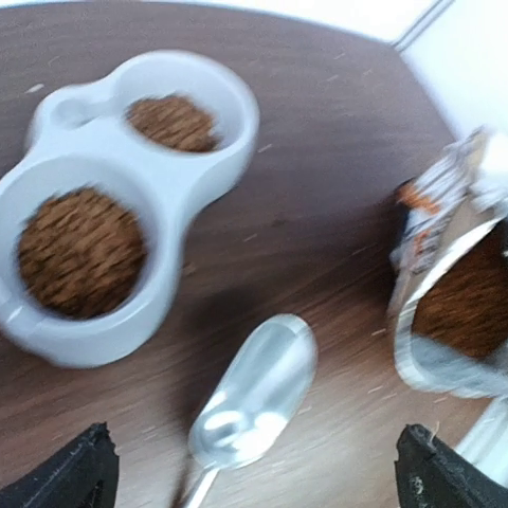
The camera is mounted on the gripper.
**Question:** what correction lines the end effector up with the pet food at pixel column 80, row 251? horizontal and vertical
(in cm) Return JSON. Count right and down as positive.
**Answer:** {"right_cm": -12.3, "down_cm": -0.1}

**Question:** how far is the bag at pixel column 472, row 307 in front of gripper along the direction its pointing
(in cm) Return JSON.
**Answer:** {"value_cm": 20.9}

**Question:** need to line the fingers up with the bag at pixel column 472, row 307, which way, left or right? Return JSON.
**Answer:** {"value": "right"}

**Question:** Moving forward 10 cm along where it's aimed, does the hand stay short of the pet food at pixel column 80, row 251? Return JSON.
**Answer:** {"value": true}

